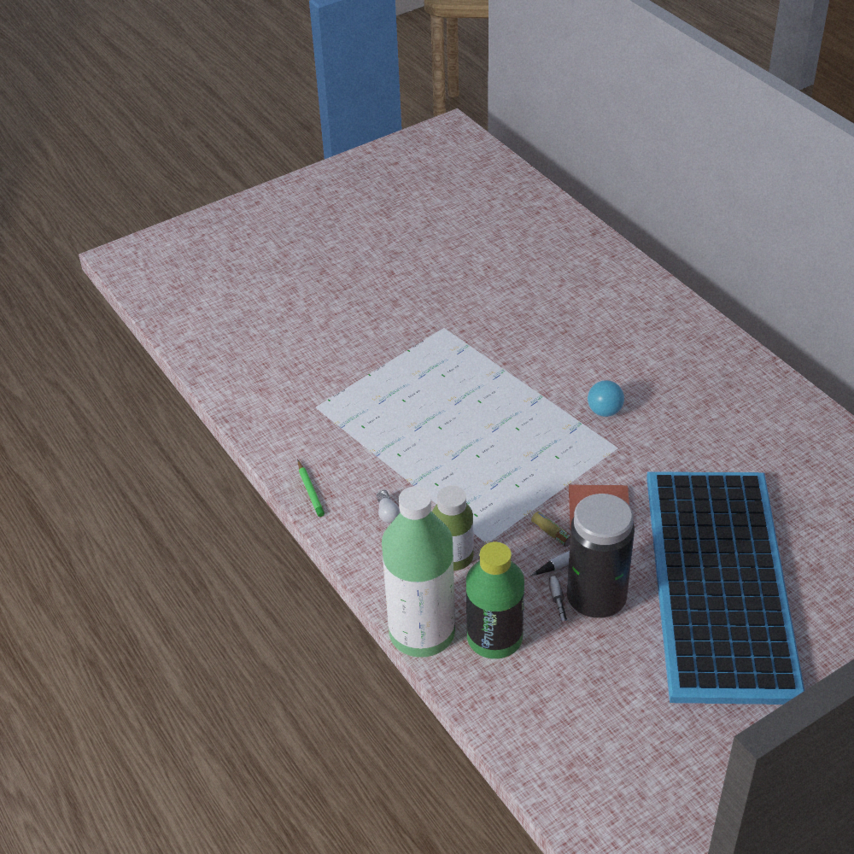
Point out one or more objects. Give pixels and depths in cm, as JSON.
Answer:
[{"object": "battery", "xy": [551, 529], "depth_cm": 151.1}, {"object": "bulb", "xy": [387, 507], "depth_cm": 152.7}]

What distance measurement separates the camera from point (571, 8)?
189.6 centimetres

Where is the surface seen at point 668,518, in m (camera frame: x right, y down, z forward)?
(0.261, 0.099, 1.511)

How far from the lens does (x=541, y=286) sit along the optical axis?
5.994 ft

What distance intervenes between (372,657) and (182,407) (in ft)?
2.430

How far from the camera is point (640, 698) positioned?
53.90 inches

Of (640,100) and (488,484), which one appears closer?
(488,484)

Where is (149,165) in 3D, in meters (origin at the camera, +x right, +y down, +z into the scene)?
(-0.684, -0.644, 3.439)

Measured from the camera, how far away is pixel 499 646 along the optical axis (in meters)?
1.393

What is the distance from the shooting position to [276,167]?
341.5cm

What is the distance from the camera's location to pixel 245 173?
3.401 metres

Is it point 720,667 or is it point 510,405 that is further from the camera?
point 510,405

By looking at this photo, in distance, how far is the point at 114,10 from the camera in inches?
157.67

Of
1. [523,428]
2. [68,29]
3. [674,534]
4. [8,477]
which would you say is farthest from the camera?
[68,29]

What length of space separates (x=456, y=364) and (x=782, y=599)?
508 mm

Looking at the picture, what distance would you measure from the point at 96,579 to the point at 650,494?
129.2 cm

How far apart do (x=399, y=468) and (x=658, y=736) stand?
1.450ft

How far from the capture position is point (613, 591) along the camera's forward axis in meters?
1.406
